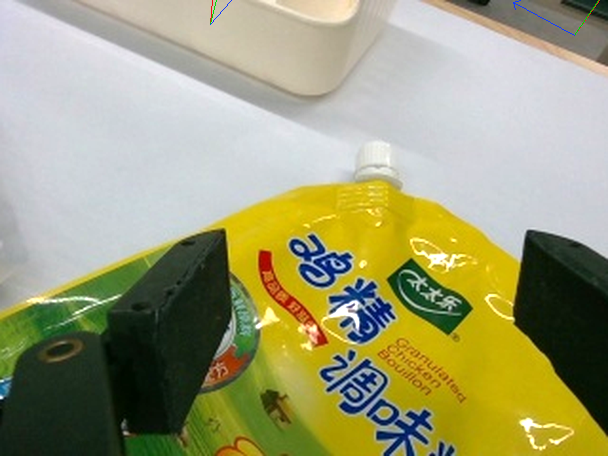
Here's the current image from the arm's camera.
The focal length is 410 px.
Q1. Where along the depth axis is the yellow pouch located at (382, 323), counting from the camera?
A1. ~147 mm

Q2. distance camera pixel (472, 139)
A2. ~234 mm

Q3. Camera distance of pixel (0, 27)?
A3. ~230 mm

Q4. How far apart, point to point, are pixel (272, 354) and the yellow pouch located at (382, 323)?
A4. ~42 mm

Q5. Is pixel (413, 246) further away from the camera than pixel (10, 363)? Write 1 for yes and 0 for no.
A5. 1

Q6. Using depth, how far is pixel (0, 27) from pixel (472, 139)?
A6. ~264 mm

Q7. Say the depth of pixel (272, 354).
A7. ~129 mm

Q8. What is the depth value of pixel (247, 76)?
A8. ~237 mm

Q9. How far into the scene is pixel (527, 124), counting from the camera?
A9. ~252 mm

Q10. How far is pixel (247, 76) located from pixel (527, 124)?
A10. ~176 mm

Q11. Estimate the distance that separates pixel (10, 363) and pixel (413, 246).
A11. ~137 mm

